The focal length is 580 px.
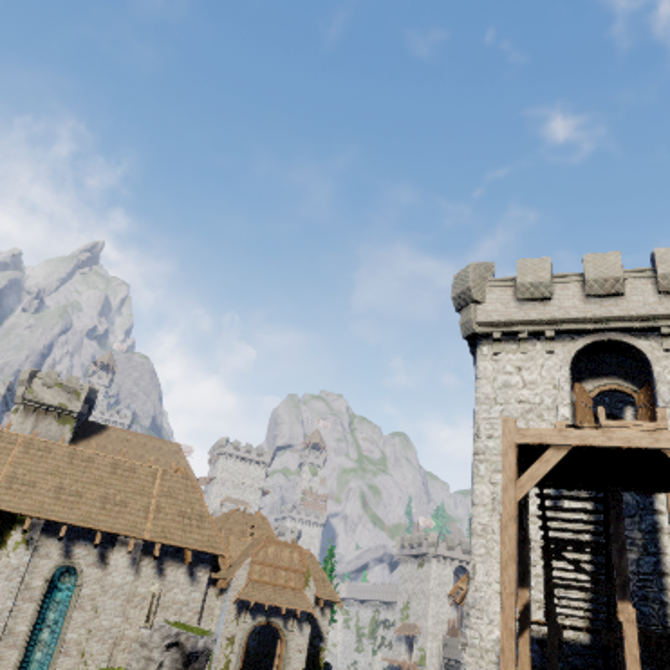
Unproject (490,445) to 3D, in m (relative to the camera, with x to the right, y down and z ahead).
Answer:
(5.85, 4.12, 22.12)

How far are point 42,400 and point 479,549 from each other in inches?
2184

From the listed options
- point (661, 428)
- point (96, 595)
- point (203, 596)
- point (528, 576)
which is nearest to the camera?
point (528, 576)

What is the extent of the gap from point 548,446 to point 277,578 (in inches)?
1427

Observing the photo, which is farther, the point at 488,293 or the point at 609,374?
the point at 488,293

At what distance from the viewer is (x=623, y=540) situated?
1293 centimetres

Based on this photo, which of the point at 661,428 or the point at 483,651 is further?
the point at 483,651

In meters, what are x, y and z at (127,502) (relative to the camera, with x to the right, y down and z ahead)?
(-8.74, 7.03, 24.52)

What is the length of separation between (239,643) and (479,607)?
27011 millimetres

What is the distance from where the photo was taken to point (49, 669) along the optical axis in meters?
21.3

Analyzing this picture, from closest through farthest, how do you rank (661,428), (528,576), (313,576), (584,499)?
(528,576), (584,499), (661,428), (313,576)

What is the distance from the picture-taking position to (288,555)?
1739 inches

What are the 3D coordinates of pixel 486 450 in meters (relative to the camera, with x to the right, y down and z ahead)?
(5.71, 4.32, 22.08)

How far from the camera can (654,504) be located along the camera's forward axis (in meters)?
19.4

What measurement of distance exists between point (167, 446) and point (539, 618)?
56599mm

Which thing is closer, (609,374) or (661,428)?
(661,428)

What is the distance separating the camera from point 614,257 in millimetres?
22762

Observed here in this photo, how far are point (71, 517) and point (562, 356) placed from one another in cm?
2022

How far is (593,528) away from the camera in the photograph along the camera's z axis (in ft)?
64.5

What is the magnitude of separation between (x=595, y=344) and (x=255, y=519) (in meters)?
39.9

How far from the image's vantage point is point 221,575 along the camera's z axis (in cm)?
4418

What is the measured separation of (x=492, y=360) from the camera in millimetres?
23670

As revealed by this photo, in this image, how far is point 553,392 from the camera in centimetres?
2219
